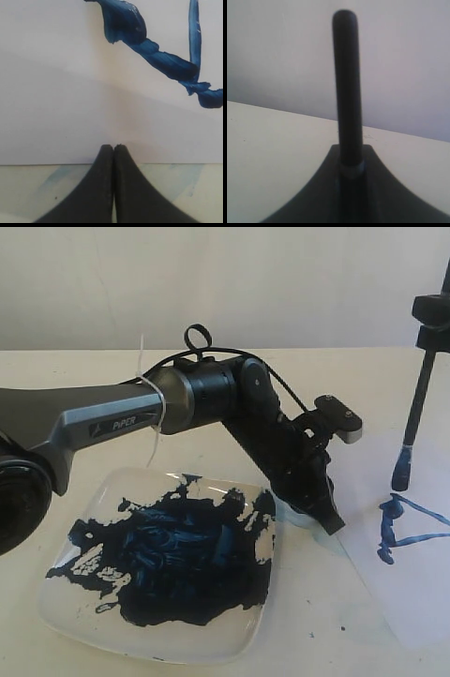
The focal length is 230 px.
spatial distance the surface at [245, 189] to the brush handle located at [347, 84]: 42.7 cm.
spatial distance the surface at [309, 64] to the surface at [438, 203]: 45.5 cm.
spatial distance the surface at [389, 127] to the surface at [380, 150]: 15.4 cm.
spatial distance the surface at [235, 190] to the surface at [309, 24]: 40.2 cm.
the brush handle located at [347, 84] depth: 8.3 cm.
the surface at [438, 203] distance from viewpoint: 35.8 cm.
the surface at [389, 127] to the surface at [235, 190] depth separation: 17.5 cm.
